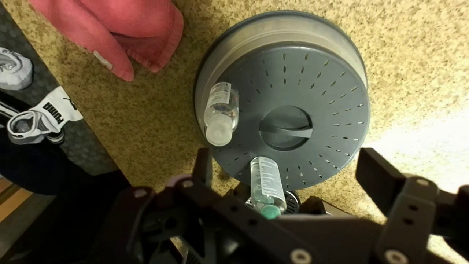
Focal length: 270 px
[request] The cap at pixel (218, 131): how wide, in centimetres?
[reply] 2.4 centimetres
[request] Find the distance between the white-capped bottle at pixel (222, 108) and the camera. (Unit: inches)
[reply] 10.1 inches
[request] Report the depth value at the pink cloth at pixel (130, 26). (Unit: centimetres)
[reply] 33.7 centimetres
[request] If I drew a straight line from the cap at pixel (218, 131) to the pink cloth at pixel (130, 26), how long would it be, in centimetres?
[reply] 20.1 centimetres
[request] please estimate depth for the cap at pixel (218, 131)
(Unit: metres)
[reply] 0.240 metres
